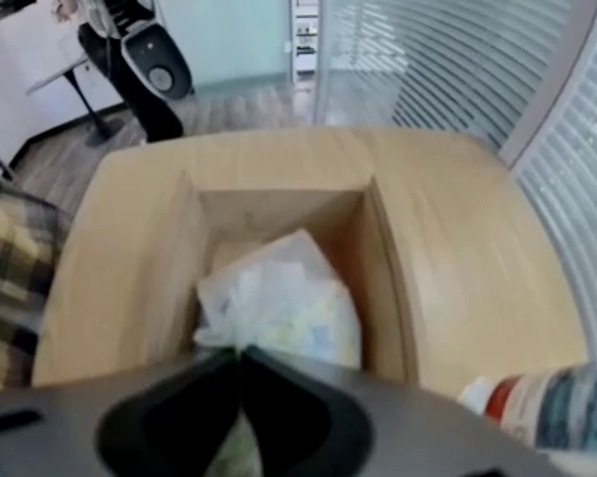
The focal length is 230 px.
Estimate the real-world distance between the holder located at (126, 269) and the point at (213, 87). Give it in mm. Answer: 2574 millimetres
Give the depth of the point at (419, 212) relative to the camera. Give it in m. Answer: 0.229 metres
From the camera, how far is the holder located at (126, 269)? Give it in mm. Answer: 160 millimetres
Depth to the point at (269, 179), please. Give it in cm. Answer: 23.0 centimetres
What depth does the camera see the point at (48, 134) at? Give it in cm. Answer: 166.3 centimetres
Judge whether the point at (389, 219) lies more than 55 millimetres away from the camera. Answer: yes
